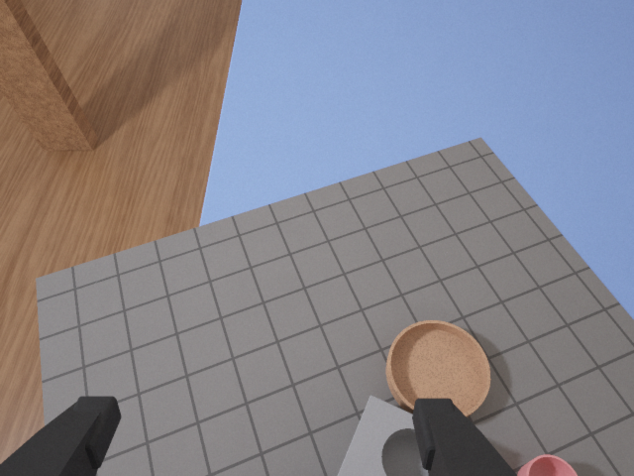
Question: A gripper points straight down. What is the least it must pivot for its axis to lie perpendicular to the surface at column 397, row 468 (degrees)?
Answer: 0

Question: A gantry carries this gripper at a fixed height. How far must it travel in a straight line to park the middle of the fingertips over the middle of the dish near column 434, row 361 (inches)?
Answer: 5

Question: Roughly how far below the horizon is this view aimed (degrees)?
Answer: 56

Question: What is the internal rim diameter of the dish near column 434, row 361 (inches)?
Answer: 3

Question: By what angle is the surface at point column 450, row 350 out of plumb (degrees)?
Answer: 90

